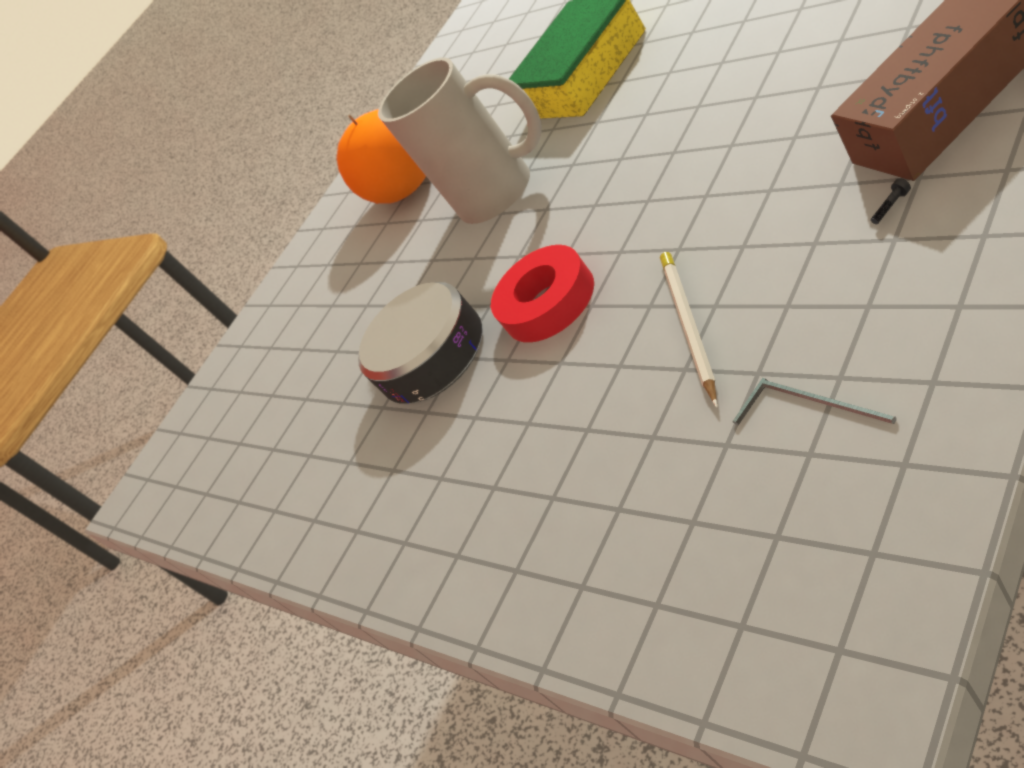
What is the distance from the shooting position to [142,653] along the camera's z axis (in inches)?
69.07

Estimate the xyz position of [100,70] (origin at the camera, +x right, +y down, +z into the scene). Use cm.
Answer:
(-192.2, -146.4, 480.3)

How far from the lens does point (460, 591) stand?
1.837 feet

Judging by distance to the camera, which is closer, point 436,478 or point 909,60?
point 909,60

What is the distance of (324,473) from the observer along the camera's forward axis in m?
0.70

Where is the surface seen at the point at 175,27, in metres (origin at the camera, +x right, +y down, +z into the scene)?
(-1.473, -1.561, 4.502)

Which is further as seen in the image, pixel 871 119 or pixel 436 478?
pixel 436 478

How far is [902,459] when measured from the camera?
459 mm

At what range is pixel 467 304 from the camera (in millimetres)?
691

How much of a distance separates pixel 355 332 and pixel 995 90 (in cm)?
46.5

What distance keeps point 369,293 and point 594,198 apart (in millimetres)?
204

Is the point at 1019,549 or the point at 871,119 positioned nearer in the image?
the point at 1019,549

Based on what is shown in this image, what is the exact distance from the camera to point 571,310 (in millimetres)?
647

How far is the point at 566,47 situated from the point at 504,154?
11.2 cm

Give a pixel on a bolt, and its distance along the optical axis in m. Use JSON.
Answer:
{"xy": [896, 192], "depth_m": 0.555}

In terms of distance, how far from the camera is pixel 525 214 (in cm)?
76.3

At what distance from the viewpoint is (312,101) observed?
297.2 cm

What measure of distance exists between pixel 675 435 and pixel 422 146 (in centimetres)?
31.9
